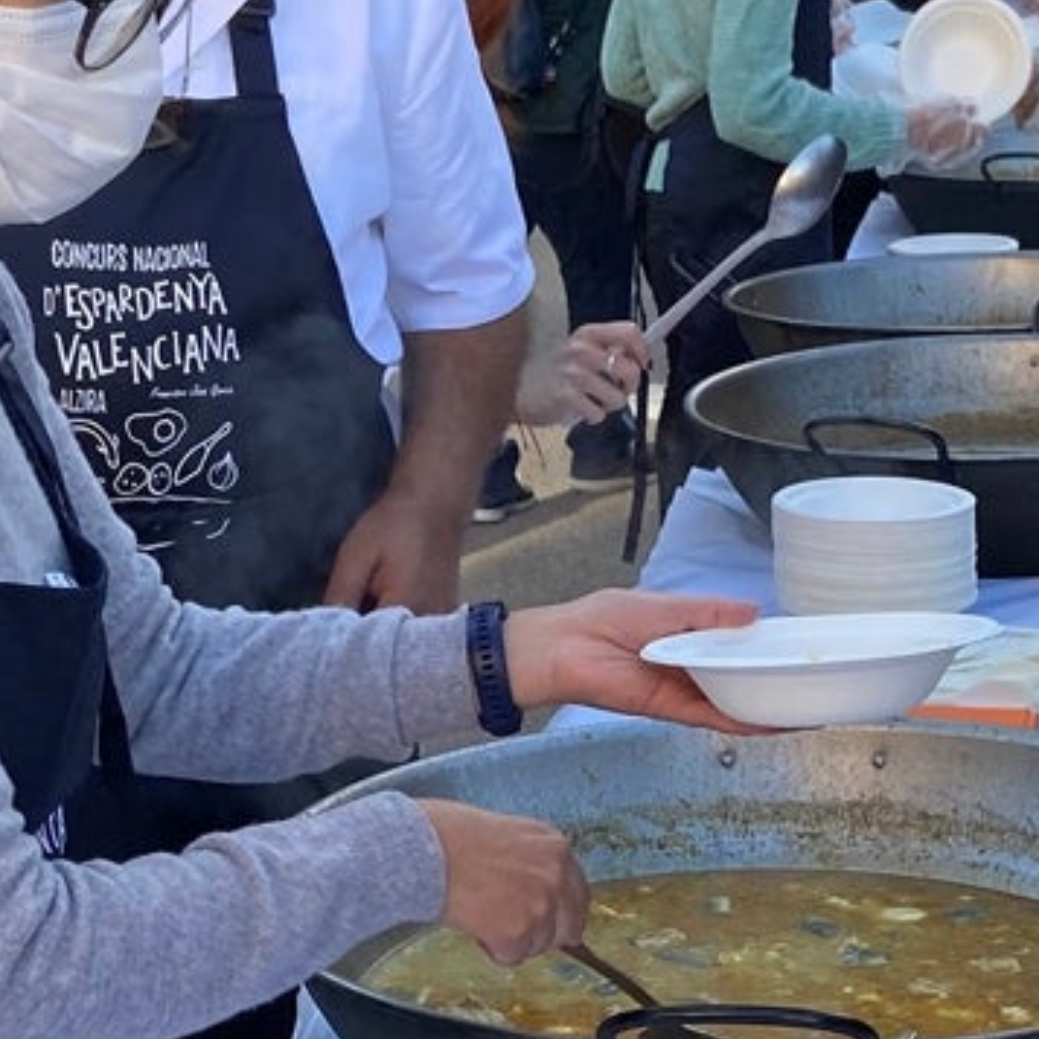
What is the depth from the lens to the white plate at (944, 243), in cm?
294.5
